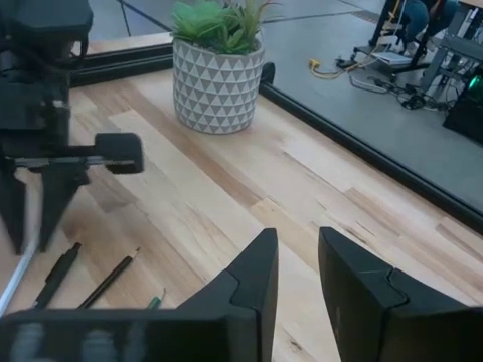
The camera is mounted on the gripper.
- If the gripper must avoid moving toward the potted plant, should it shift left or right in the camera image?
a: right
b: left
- a
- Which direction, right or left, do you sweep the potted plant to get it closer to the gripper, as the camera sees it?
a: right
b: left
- a
